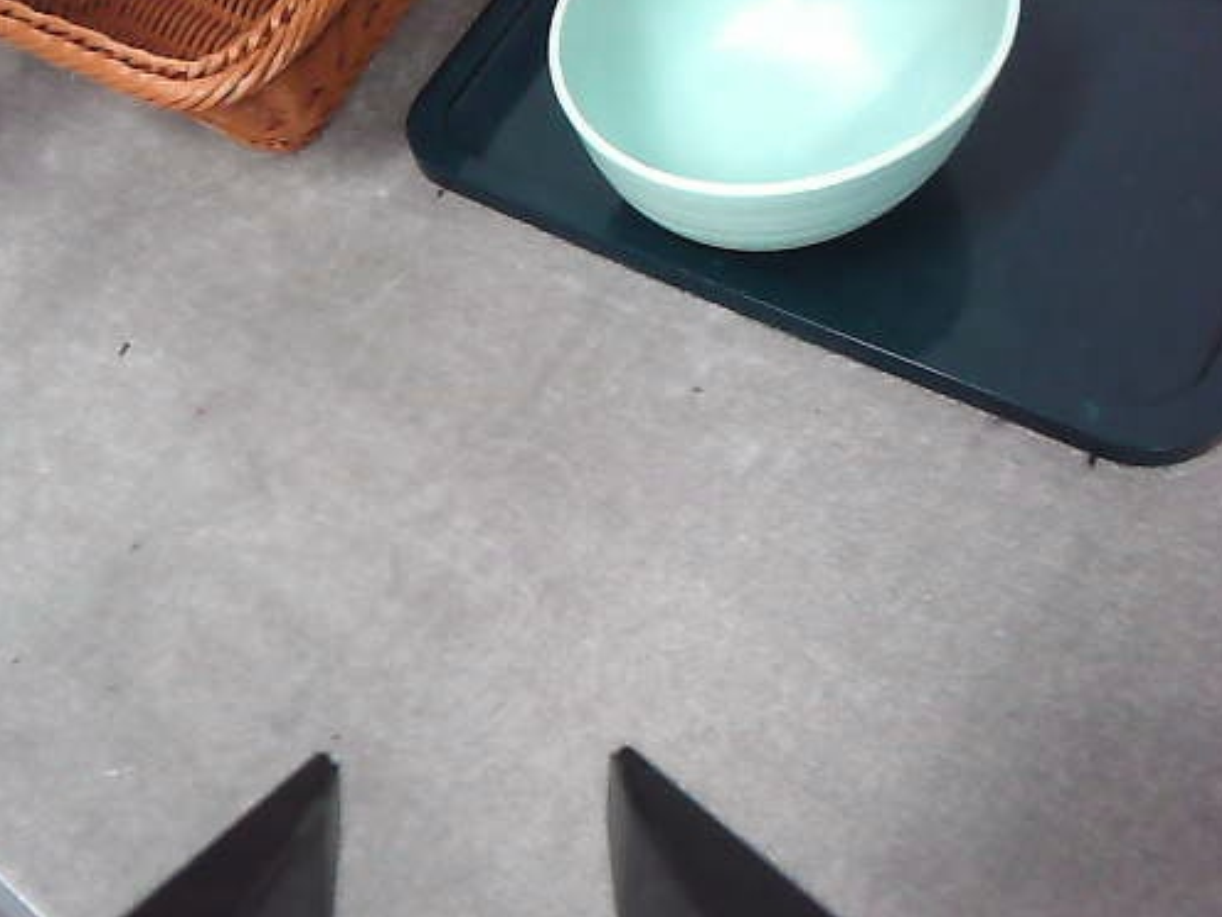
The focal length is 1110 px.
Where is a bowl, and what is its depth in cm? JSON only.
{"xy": [762, 87], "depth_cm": 35.1}
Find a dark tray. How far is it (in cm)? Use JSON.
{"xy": [1053, 284], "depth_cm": 30.5}
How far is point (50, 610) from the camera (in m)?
0.351
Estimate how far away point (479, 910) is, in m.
0.282
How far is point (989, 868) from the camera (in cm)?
25.6
